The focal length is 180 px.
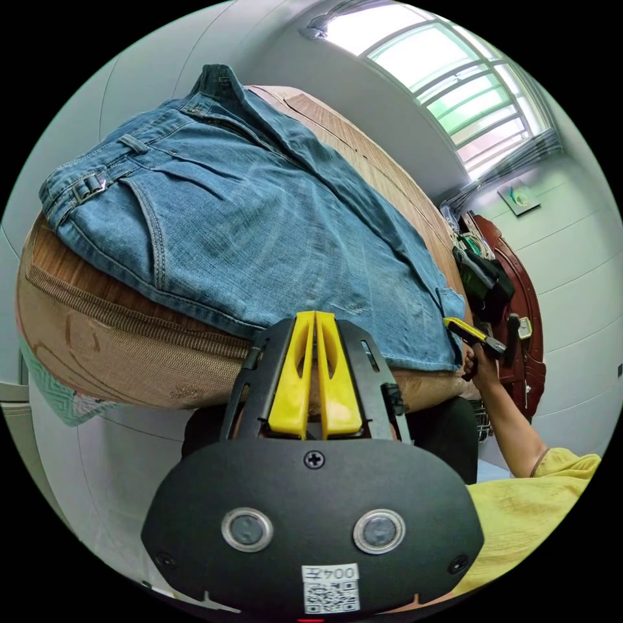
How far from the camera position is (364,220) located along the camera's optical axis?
1.058 feet

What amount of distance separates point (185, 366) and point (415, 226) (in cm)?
76.5

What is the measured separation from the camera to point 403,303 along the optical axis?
1.031 ft

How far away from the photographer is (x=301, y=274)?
0.626 feet

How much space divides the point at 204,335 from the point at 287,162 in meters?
0.297

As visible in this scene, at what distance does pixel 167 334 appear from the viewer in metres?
0.111

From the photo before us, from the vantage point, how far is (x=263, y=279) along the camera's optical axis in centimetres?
16.3

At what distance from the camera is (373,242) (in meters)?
0.315

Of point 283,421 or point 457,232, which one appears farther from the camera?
point 457,232

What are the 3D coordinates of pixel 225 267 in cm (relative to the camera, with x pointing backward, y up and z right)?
(-13.8, 4.2, -7.4)

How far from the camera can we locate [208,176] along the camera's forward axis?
13.5 centimetres

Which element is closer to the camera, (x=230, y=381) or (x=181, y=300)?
(x=181, y=300)

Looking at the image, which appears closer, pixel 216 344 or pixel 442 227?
pixel 216 344

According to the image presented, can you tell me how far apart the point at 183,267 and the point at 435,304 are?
20.42 inches

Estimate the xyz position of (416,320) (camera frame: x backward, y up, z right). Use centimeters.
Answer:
(-33.0, -0.4, 20.0)

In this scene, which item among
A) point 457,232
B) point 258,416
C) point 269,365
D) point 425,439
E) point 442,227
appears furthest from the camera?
point 457,232

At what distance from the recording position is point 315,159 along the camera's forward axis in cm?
27.2

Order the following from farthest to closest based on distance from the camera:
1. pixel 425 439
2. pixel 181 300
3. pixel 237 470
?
1. pixel 425 439
2. pixel 181 300
3. pixel 237 470

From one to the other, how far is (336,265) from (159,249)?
18.8cm

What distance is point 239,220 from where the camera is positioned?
5.91 inches

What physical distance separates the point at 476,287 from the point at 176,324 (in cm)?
138.6

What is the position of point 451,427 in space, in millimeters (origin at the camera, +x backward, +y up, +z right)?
(-368, -302, 375)

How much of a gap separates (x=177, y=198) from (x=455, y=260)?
1.404m
